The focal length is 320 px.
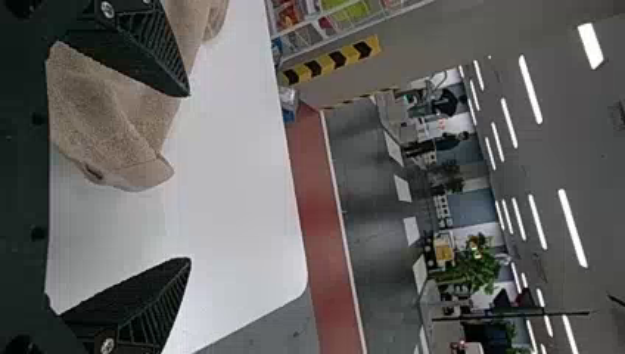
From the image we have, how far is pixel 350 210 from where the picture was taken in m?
3.475

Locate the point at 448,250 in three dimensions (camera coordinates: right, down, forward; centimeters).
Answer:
(335.3, 189.8, 813.4)

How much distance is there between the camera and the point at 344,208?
330.7 centimetres

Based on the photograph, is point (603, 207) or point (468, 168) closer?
point (603, 207)

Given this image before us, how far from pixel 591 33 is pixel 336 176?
2.996 metres

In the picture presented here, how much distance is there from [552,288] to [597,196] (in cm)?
440.5

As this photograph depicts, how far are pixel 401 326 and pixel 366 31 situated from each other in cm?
394.1

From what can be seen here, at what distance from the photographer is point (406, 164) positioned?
8.959 meters

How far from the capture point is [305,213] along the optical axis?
245.3 centimetres

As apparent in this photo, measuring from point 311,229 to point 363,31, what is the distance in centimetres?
147.2

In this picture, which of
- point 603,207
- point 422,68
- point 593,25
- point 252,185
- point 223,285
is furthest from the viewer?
point 603,207

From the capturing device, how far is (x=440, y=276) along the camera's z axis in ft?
26.150

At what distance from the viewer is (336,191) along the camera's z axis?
3252mm

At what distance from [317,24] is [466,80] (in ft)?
28.225

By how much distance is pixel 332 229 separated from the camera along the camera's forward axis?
290.5 centimetres

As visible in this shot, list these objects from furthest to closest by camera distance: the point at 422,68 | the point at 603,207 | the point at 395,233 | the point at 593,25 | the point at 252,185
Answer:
1. the point at 395,233
2. the point at 603,207
3. the point at 593,25
4. the point at 422,68
5. the point at 252,185

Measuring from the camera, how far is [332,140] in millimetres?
3457

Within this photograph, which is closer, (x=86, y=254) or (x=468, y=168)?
(x=86, y=254)

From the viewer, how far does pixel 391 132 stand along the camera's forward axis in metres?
7.676

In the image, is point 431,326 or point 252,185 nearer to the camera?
point 252,185

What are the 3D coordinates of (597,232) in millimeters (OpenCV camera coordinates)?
(3809, 770, 4309)

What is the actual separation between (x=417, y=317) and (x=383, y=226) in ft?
6.831

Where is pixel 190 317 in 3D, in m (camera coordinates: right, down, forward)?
(-0.113, 0.127, 0.283)
